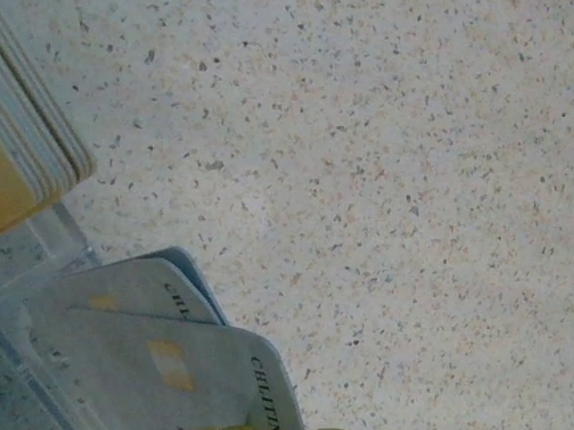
1. Judge whether pixel <83, 344> lies more than 5.9 centimetres away from the camera.
Yes.
2. Judge whether pixel <573, 203> lies more than 13 centimetres away from the camera.
Yes.
3. Judge whether pixel <185, 386> lies more than 7 centimetres away from the camera.
Yes.
4. Judge whether pixel <12, 141> lies more than 5 centimetres away from the camera.
Yes.
5. Judge whether pixel <31, 234> lies more than 32 centimetres away from the camera.
No.
6. Judge whether pixel <509, 291> lies more than 39 centimetres away from the camera.
No.
7. Could you estimate how far pixel <205, 96> is from the camera, in centimetres?
About 20.8 centimetres.
8. I want to know how far pixel <185, 386> is from pixel <31, 234>. (Unit: centimetres)
About 11.3 centimetres.
